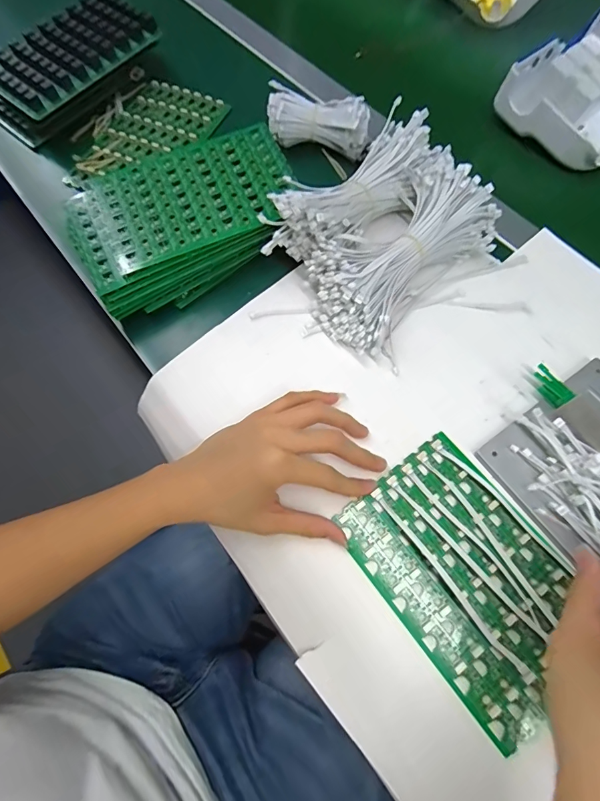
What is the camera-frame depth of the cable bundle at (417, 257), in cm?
38.0
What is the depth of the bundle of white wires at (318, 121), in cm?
45.4
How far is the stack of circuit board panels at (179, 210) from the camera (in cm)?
41.2
